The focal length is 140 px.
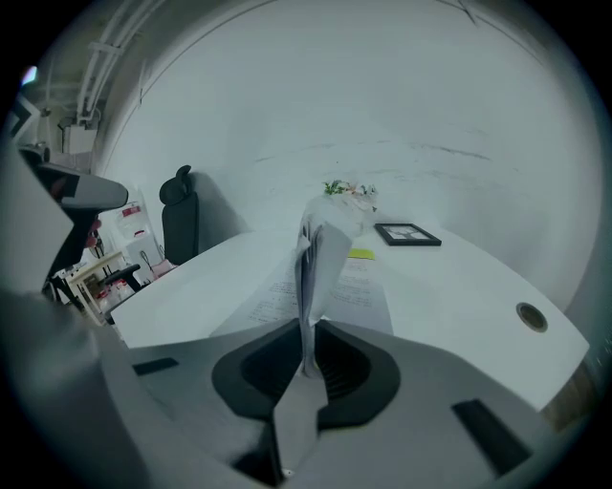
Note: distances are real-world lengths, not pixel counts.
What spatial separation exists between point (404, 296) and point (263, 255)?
34.1 centimetres

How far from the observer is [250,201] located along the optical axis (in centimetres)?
62.3

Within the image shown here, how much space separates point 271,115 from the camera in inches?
17.88

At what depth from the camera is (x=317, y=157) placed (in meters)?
0.489

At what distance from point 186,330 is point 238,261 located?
230 millimetres

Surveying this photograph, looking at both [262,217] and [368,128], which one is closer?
[368,128]

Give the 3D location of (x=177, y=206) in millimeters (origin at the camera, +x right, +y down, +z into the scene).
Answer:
(-678, -214, 585)

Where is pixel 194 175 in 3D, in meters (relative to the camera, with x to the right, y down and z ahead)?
(-0.631, -0.406, 0.634)

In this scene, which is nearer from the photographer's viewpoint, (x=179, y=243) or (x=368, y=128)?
(x=368, y=128)

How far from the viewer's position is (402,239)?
0.354 m

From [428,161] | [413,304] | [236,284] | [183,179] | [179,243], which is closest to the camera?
[413,304]

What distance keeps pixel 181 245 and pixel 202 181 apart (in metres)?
0.357

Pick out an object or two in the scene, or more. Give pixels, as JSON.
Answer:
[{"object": "sheets", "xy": [319, 257]}]

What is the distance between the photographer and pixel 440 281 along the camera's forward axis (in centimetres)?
20.1

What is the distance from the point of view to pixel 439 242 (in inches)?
12.39

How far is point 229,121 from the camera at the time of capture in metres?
0.489

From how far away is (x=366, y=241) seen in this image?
1.353 ft

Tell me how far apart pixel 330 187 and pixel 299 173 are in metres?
0.166
